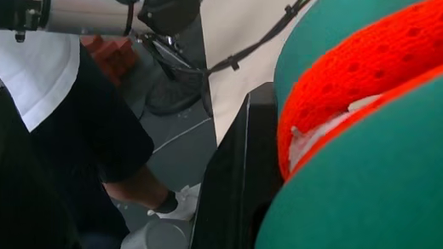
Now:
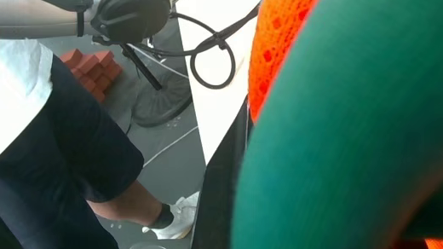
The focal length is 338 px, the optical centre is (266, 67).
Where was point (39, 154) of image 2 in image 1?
[63, 133]
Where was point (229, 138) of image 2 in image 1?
on the gripper
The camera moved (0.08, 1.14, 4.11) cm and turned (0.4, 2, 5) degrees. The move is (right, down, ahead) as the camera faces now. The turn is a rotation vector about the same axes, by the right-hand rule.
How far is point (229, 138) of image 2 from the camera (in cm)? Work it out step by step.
Match in image 1: it moves with the camera, so can't triangulate
Depth ≈ 7.9 cm
